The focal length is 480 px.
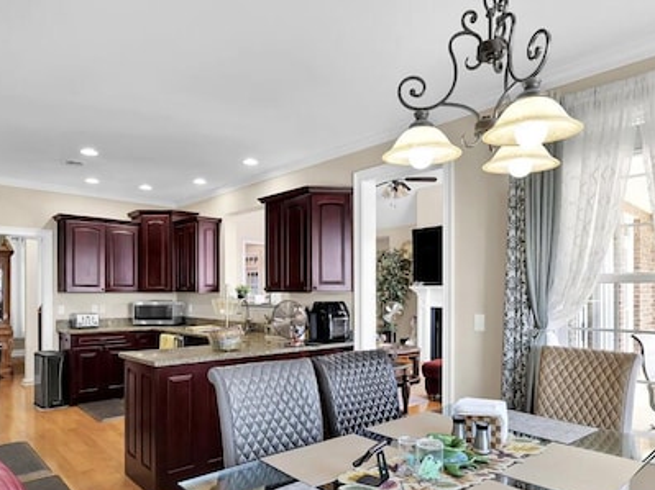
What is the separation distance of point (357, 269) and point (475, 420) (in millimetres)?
2621

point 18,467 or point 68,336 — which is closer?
point 18,467

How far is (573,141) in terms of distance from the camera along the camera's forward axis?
2.84 metres

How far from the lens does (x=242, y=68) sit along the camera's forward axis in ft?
9.47

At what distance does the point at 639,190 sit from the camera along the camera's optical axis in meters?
2.78

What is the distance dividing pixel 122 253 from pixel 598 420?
5.81 metres

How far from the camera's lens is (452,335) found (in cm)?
346

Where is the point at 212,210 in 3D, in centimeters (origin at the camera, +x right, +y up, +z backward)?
(-152, 44, -638)

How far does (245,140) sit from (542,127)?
10.4 ft

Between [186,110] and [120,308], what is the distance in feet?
13.2

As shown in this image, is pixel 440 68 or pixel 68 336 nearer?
pixel 440 68

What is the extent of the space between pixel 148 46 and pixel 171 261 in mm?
4189

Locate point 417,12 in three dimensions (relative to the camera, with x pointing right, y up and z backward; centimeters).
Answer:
(42, 107, -230)

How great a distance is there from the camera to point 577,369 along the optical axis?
233cm

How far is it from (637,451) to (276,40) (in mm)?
2452

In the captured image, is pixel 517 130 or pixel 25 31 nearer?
pixel 517 130

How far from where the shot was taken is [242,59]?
2.78 meters

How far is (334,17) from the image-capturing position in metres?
2.34

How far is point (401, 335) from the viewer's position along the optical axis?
25.7 ft

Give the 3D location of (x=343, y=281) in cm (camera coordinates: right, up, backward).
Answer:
(15, -34, -433)

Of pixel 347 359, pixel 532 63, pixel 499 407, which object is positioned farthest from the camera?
pixel 532 63

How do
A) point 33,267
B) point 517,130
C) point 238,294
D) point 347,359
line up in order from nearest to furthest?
point 517,130 < point 347,359 < point 238,294 < point 33,267

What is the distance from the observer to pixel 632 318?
109 inches
